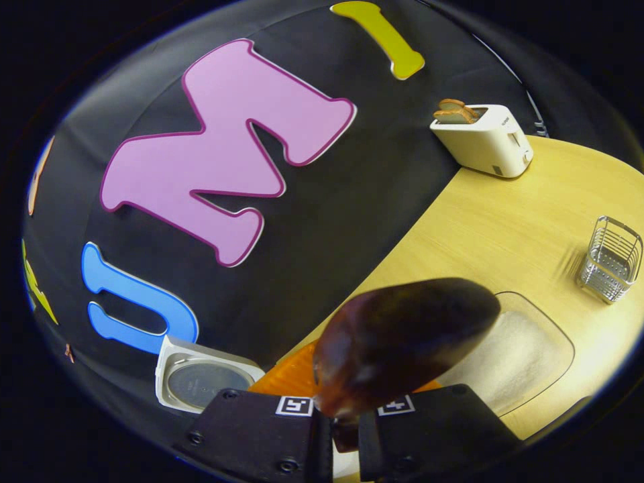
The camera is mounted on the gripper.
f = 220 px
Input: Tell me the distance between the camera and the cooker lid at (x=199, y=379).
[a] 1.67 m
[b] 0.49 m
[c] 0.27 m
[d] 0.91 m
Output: c
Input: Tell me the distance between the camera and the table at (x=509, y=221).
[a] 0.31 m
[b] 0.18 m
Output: a
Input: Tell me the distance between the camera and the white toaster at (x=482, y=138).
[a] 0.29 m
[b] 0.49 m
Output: a
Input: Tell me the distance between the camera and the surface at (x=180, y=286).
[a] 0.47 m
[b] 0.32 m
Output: b
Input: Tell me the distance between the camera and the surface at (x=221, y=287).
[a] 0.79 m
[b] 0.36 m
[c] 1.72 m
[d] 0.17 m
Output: b
